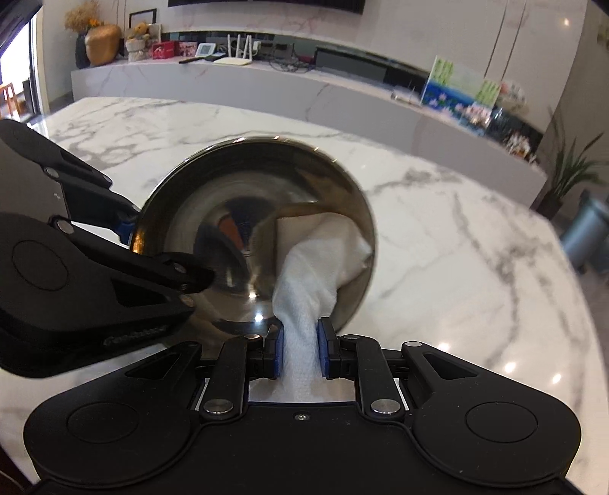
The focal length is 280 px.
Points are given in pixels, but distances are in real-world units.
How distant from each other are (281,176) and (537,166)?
1672 millimetres

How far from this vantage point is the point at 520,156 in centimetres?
110.1

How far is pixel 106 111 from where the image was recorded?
43.6 centimetres

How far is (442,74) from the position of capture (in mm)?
1133

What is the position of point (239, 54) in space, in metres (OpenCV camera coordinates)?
(-0.362, -1.168, 1.323)

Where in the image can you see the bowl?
[228,213]

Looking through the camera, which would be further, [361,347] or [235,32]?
[235,32]

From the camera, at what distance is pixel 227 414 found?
53mm

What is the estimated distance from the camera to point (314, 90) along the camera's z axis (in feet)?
4.005

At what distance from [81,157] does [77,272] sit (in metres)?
0.394

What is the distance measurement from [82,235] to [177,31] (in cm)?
209.5

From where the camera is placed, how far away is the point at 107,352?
0.214ft

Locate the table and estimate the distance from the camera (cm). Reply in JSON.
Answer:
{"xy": [457, 236], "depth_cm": 31.1}

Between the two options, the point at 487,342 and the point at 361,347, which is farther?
the point at 487,342

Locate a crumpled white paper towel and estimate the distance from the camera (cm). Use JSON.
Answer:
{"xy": [316, 263], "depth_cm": 14.2}

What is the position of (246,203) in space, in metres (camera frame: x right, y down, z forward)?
(-0.028, -0.027, 0.140)

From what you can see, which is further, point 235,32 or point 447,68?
point 235,32

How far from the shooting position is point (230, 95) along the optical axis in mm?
1336

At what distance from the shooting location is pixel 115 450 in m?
0.035

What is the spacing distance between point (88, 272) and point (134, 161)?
0.321m
